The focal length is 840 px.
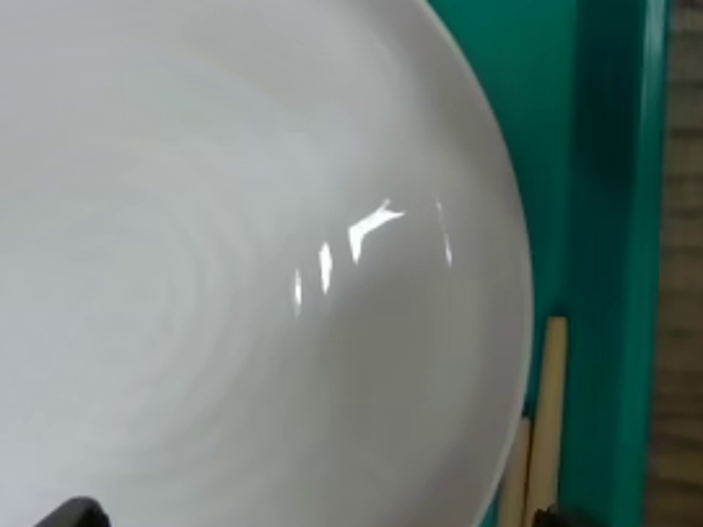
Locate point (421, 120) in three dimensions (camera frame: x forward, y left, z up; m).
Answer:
(0.173, -0.014, 0.029)

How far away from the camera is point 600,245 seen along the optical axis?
0.168 metres

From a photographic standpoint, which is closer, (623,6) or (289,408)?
(623,6)

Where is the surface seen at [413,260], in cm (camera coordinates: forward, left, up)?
(17.7, -1.3, 0.1)

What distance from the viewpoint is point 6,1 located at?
0.186 m

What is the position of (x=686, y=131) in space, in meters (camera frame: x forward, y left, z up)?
(0.171, -0.067, 0.027)

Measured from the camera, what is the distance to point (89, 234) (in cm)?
19.0

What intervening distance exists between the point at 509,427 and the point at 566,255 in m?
0.037

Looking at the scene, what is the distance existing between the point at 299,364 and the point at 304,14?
2.95 inches

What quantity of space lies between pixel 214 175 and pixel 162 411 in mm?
55

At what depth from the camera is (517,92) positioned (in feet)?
0.571

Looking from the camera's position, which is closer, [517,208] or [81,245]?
[517,208]

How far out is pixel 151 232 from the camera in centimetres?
18.7

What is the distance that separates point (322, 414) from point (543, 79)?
8.5cm

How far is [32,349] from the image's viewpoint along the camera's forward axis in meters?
0.195

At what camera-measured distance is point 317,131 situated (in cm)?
17.8

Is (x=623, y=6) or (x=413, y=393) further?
(x=413, y=393)

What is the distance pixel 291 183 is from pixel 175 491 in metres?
0.075

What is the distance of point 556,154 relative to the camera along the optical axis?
0.174 meters

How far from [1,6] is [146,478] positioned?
0.113 meters

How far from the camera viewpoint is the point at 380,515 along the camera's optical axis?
0.183 metres
